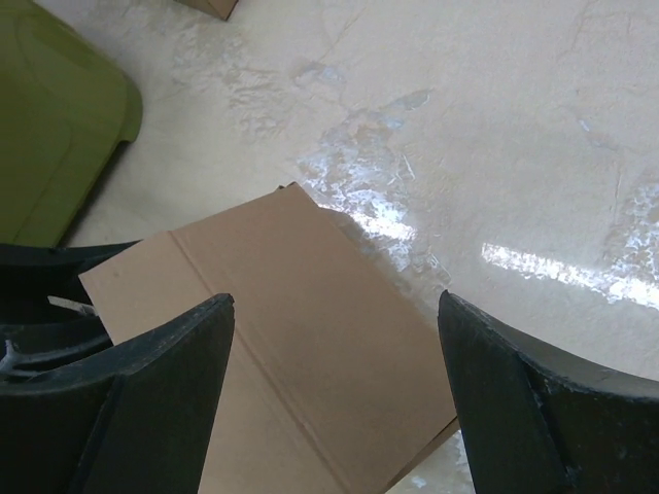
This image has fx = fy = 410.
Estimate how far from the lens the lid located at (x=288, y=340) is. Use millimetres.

210

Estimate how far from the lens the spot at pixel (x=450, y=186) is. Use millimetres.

283

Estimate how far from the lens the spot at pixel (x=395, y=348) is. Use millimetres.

220

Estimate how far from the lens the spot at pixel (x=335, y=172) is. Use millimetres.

321

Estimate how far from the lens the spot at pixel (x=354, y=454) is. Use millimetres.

185

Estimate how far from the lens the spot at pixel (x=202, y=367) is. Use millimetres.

114

